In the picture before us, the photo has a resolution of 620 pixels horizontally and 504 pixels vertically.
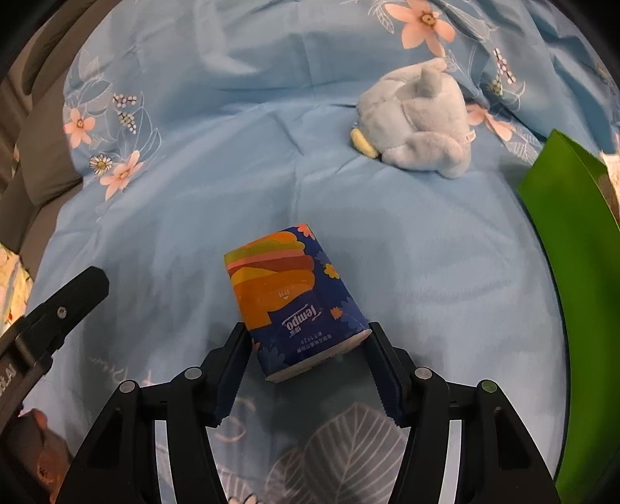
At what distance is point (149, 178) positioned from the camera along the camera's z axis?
0.799ft

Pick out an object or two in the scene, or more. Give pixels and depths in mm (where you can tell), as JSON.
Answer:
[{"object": "blue flowered sheet", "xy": [233, 136], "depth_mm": 261}, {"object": "green box", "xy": [562, 240]}, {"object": "grey-blue plush toy", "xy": [419, 124], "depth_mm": 135}]

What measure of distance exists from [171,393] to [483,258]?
18.4 cm

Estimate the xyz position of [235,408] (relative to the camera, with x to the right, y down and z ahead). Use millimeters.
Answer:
(-43, 84, 117)

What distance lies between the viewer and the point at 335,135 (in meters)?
0.218

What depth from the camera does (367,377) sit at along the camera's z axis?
0.115 metres

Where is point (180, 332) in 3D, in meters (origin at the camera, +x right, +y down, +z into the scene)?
(-0.090, 0.048, 0.146)

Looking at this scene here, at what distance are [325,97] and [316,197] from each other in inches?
7.62

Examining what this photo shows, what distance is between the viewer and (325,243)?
0.157m

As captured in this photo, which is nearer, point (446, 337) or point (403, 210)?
point (446, 337)

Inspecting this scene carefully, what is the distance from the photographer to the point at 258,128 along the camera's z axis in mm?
258

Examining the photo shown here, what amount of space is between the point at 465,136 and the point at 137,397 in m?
0.230

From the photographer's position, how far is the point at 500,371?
0.314 ft

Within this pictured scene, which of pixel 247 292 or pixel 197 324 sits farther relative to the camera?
pixel 197 324

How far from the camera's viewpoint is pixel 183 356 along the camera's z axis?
0.138 meters

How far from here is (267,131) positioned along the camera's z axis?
0.249 m

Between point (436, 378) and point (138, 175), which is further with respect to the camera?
point (138, 175)

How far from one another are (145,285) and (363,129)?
227 millimetres
